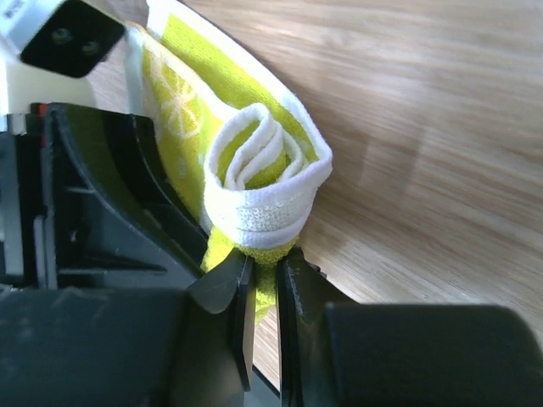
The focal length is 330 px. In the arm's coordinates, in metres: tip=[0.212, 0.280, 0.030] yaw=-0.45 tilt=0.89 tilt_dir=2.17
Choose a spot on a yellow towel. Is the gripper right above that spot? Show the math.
Yellow towel: at (246, 156)
Where the gripper would land: (297, 227)
Offset right in the picture: about 0.000 m
Offset up in the picture: about 0.043 m
Picture right, in the arm's axes = (cos(yaw), sin(yaw)) = (cos(-0.45), sin(-0.45)) = (0.900, -0.435)
Picture up, in the arm's axes = (-sin(yaw), cos(yaw)) = (0.435, 0.900)
Move = offset right * picture right + offset up * picture up = 0.000 * (0.900, -0.435) + 0.043 * (0.435, 0.900) = (0.019, 0.039) m
Target = tip + move = (0.212, 0.280) + (0.019, 0.039) = (0.231, 0.319) m
Length of the move = sqrt(0.019^2 + 0.039^2) = 0.043 m
Lined up (within 0.02 m)? 0.043 >= 0.02, so no
